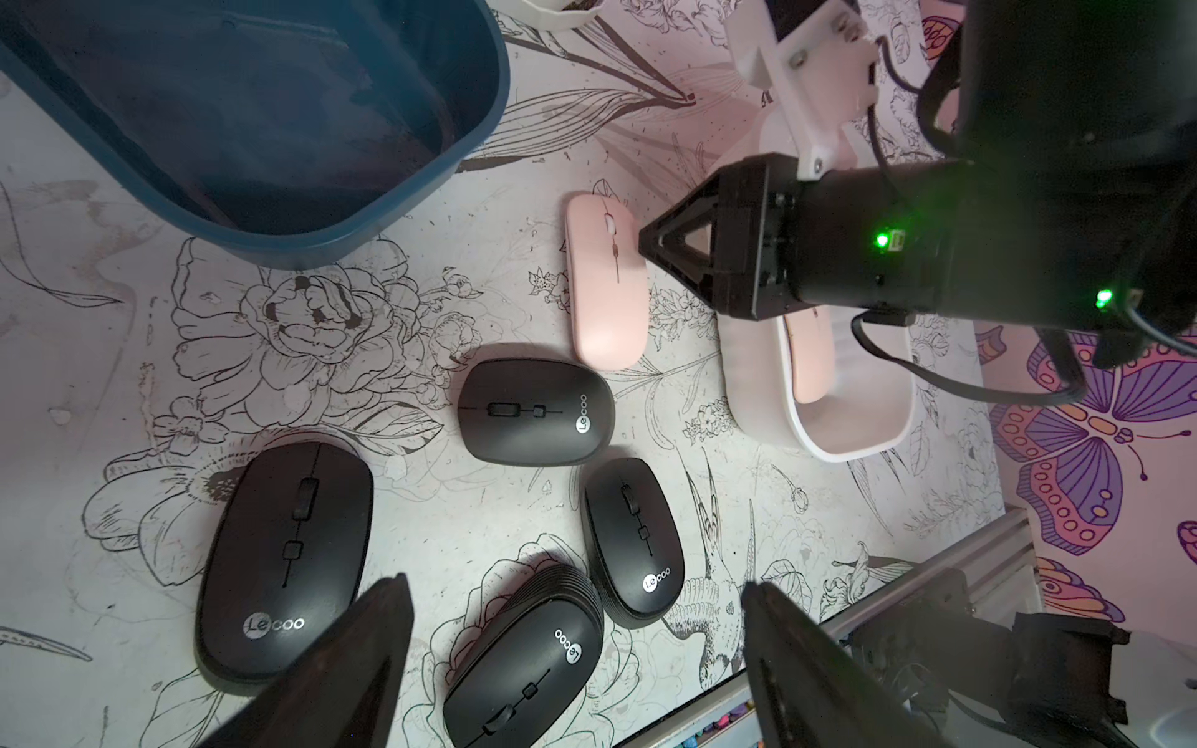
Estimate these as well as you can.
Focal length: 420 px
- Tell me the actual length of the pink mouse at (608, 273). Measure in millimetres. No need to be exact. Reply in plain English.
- My estimate is 114 millimeters.
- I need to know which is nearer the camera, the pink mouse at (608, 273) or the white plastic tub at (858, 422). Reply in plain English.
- I'd say the pink mouse.
